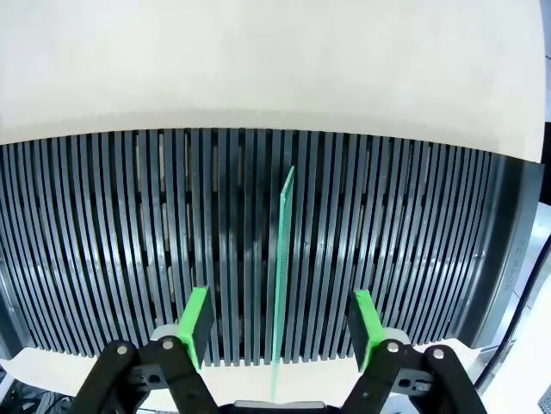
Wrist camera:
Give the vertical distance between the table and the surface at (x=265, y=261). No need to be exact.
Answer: It's 18 mm up.
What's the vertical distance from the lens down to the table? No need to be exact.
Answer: It's 202 mm up.
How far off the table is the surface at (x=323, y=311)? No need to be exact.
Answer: It's 22 mm up.
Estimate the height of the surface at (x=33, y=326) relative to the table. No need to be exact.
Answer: Its height is 23 mm.
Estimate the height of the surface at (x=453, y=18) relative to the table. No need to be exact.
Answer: It's 0 mm up.
